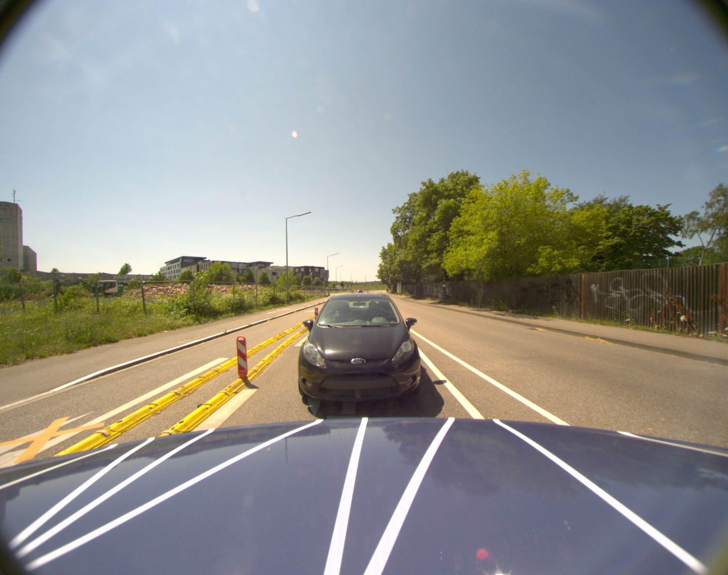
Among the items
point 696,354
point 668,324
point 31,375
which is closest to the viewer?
point 31,375

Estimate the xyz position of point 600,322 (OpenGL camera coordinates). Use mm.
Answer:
(9332, -1258, -10143)

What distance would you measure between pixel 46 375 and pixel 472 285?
21458 millimetres

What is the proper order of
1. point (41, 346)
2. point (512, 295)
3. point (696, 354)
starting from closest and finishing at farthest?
point (696, 354), point (41, 346), point (512, 295)

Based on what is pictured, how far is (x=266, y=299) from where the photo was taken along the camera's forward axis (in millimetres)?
20558

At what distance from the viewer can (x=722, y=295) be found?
6879mm

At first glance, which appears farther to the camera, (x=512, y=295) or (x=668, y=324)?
(x=512, y=295)

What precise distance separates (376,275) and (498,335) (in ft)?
188

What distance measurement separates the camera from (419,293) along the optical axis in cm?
3217

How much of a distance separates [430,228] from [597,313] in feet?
47.4

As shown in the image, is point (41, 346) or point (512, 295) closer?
point (41, 346)

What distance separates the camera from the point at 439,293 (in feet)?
88.9

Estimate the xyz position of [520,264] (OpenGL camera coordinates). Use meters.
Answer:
(9.02, 1.50, -14.87)

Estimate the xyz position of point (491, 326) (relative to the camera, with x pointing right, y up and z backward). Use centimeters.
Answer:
(571, -161, -1153)

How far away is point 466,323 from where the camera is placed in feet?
40.3

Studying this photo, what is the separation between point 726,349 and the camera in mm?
6380

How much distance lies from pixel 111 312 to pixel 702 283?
972 inches

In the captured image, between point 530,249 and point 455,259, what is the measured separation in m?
4.12

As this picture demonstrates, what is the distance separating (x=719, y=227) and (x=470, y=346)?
2865 inches

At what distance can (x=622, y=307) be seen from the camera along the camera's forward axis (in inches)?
368

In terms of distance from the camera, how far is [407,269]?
36050 millimetres

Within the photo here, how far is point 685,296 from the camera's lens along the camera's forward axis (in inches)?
301

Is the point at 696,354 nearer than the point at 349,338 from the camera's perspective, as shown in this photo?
No
